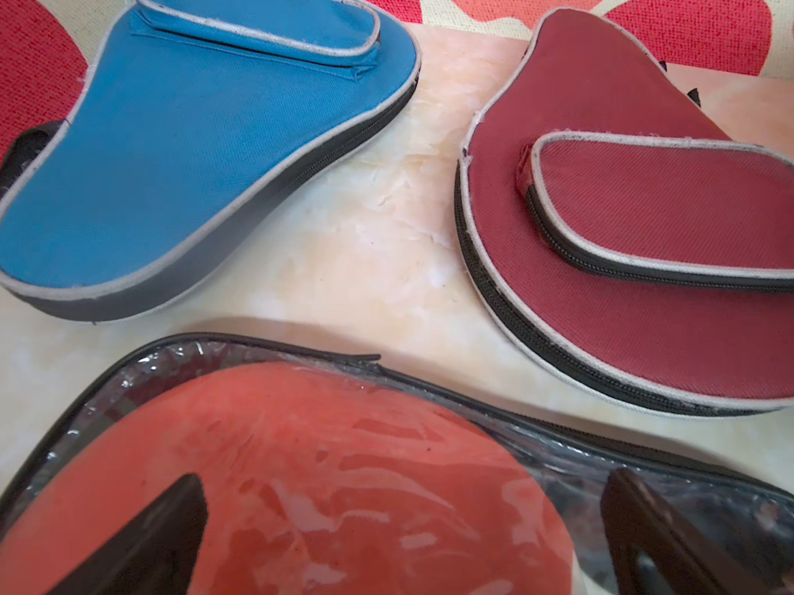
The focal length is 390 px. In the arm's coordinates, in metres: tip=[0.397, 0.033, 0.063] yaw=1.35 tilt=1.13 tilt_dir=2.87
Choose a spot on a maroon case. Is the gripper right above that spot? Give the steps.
Maroon case: at (652, 240)
Going straight down, the gripper lands at: (390, 507)
Error right in the picture ~ 0.108 m
Error up in the picture ~ 0.090 m
Picture right, in the arm's axes = (cos(yaw), sin(yaw)) = (cos(1.35), sin(1.35)) = (0.219, 0.976)
Picture up, in the arm's axes = (-sin(yaw), cos(yaw)) = (-0.976, 0.219)
Move = error right * picture right + error up * picture up = 0.108 * (0.219, 0.976) + 0.090 * (-0.976, 0.219) = (-0.064, 0.125) m
Goal = tip + move = (0.397, 0.033) + (-0.064, 0.125) = (0.333, 0.158) m
Distance to move = sqrt((-0.064)**2 + 0.125**2) = 0.140 m
Lined up (within 0.02 m)? 0.140 >= 0.02, so no
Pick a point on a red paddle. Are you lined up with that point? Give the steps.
Red paddle: at (330, 501)
Going straight down, the gripper lands at: (390, 507)
Error right in the picture ~ -0.018 m
Error up in the picture ~ 0.001 m
Picture right, in the arm's axes = (cos(yaw), sin(yaw)) = (cos(1.35), sin(1.35)) = (0.219, 0.976)
Picture up, in the arm's axes = (-sin(yaw), cos(yaw)) = (-0.976, 0.219)
Move = error right * picture right + error up * picture up = -0.018 * (0.219, 0.976) + 0.001 * (-0.976, 0.219) = (-0.005, -0.017) m
Goal = tip + move = (0.397, 0.033) + (-0.005, -0.017) = (0.392, 0.016) m
Distance to move = sqrt((-0.005)**2 + (-0.017)**2) = 0.018 m
Lined up (within 0.02 m)? 0.018 < 0.02, so yes
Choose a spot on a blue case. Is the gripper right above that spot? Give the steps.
Blue case: at (197, 137)
Going straight down, the gripper lands at: (390, 507)
Error right in the picture ~ -0.094 m
Error up in the picture ~ 0.143 m
Picture right, in the arm's axes = (cos(yaw), sin(yaw)) = (cos(1.35), sin(1.35)) = (0.219, 0.976)
Picture up, in the arm's axes = (-sin(yaw), cos(yaw)) = (-0.976, 0.219)
Move = error right * picture right + error up * picture up = -0.094 * (0.219, 0.976) + 0.143 * (-0.976, 0.219) = (-0.160, -0.060) m
Goal = tip + move = (0.397, 0.033) + (-0.160, -0.060) = (0.237, -0.027) m
Distance to move = sqrt((-0.160)**2 + (-0.060)**2) = 0.171 m
Lined up (within 0.02 m)? 0.171 >= 0.02, so no
